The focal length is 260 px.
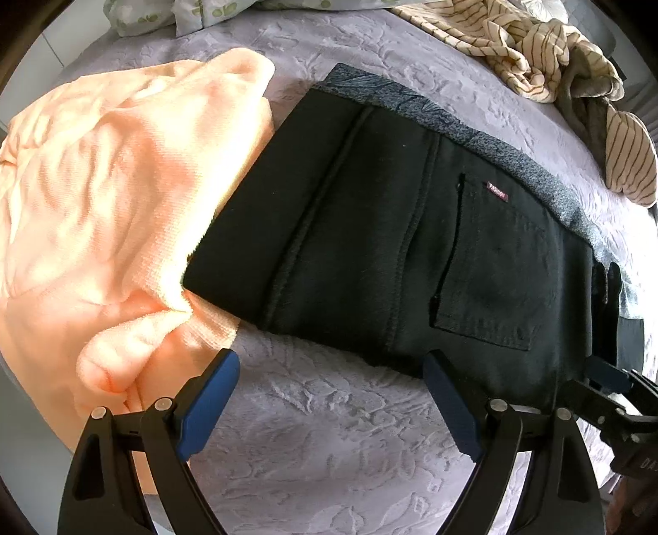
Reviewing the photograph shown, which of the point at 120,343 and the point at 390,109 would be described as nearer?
the point at 120,343

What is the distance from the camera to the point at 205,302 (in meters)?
0.13

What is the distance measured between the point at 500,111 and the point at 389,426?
0.37 metres

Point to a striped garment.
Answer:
(535,52)

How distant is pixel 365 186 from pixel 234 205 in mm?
80

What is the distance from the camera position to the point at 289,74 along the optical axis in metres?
0.19

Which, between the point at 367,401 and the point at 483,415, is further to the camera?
the point at 367,401

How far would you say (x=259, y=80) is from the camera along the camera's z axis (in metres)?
0.17

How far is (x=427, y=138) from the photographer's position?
0.17 meters

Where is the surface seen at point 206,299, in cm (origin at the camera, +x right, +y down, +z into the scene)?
(-6.7, 1.7, 12.7)

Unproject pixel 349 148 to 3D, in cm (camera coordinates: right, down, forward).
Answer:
(1.4, -8.0, 15.7)

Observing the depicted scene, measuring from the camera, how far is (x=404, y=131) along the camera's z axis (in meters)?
0.17

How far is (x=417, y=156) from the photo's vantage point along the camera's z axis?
0.16m

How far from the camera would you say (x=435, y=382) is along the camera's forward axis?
0.309 ft

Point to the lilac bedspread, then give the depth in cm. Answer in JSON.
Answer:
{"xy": [328, 454], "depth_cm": 13.0}

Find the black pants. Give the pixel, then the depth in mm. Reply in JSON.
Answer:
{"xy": [390, 247], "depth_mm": 144}

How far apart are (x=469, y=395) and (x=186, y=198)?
167 millimetres

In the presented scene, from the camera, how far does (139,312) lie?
0.390 feet

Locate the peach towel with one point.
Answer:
(101, 185)

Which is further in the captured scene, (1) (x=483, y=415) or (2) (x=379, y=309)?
(2) (x=379, y=309)
